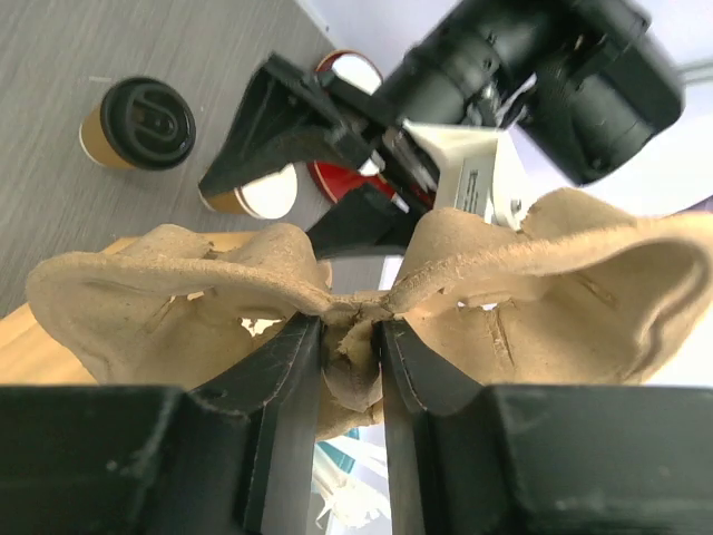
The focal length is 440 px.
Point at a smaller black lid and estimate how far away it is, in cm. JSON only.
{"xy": [147, 119], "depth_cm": 40.5}
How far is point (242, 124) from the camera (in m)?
0.24
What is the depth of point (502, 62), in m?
0.22
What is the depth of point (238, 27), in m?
0.61
